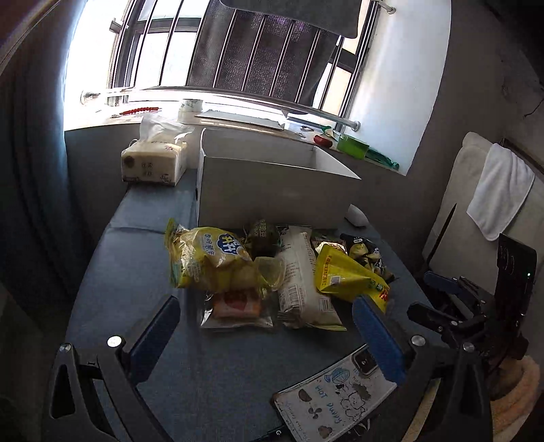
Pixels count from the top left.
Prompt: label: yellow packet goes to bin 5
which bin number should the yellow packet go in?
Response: the yellow packet should go in bin 5.

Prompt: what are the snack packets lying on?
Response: they're lying on a dark blue-grey table top.

Prompt: What distance is the table at pixel (119, 272) from the camera at? Use inches. Answer in JSON.
Response: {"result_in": 8.4}

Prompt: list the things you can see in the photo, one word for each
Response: table, box, packets, window, towel, gripper

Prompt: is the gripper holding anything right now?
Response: no, nothing between its fingers

